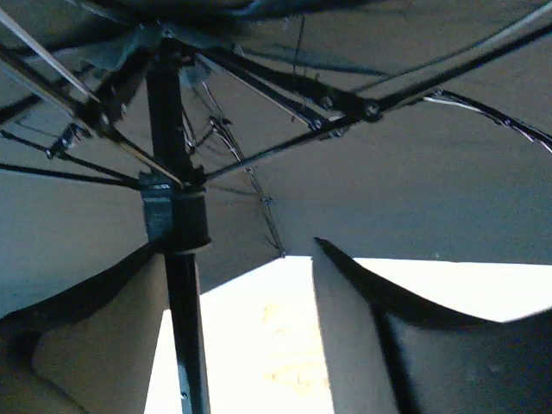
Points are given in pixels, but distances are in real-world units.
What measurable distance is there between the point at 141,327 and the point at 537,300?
491 mm

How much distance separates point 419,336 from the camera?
0.063m

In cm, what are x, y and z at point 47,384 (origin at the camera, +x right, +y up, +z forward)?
(-3.8, -2.9, 5.7)

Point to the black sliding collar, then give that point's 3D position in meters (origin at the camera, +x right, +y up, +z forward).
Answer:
(176, 216), at (-0.036, -0.003, 0.129)

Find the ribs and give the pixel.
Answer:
(292, 103)

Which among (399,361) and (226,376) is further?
(226,376)

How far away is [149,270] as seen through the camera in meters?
0.119

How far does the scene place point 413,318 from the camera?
72 millimetres

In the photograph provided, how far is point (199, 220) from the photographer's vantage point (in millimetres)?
133

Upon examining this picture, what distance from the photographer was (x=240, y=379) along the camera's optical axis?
0.582 meters

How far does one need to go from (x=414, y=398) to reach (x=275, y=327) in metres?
0.558

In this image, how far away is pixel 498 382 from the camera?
0.050 meters

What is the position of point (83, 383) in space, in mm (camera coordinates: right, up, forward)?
(-38, -35, 70)

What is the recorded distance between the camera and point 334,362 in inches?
4.66

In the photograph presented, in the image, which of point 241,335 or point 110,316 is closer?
point 110,316

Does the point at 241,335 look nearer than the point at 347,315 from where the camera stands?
No

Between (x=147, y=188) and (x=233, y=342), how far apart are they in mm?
553

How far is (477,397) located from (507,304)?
19.26 inches

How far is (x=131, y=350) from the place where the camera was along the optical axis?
10.0 centimetres
